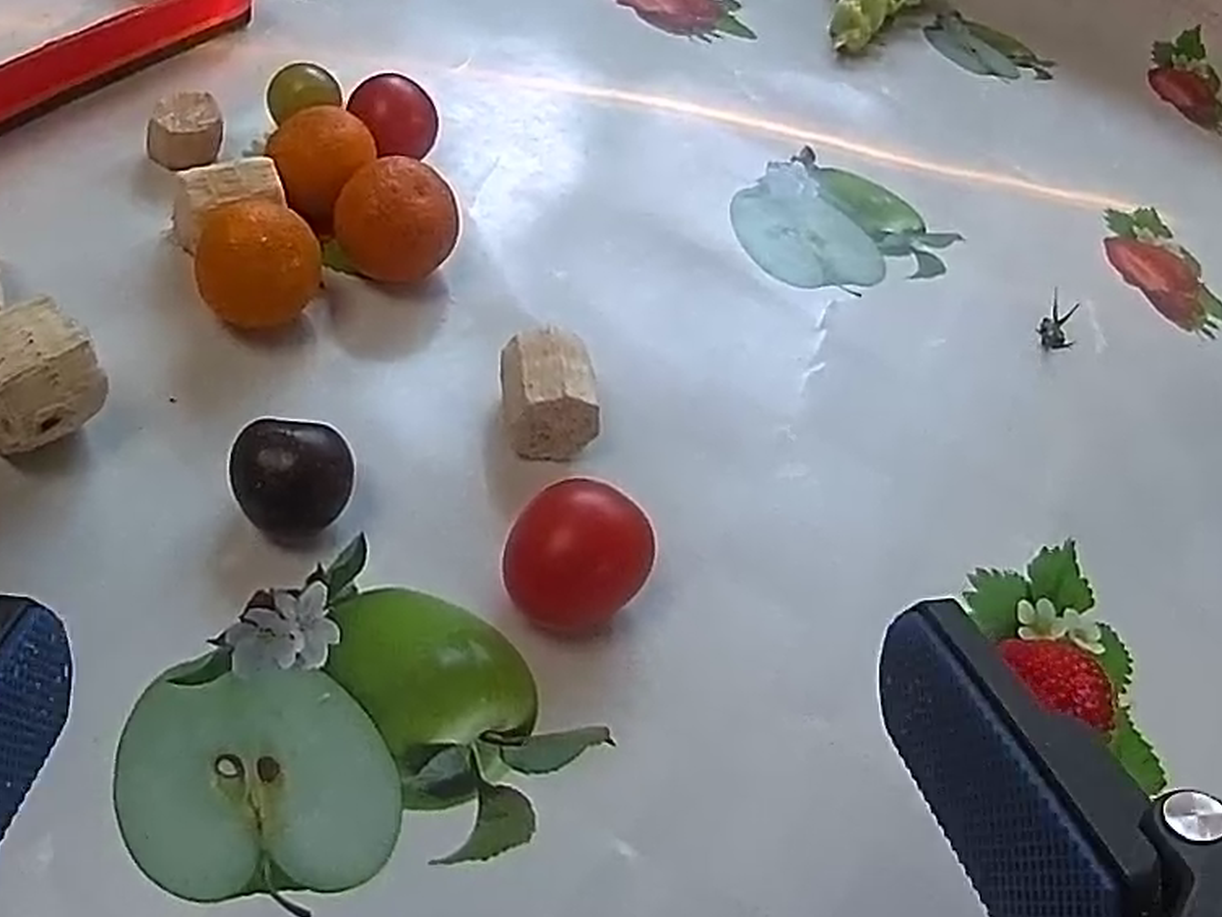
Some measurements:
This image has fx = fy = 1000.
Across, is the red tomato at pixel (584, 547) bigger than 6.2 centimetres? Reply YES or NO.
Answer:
NO
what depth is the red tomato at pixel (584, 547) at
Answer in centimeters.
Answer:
About 20.8 centimetres
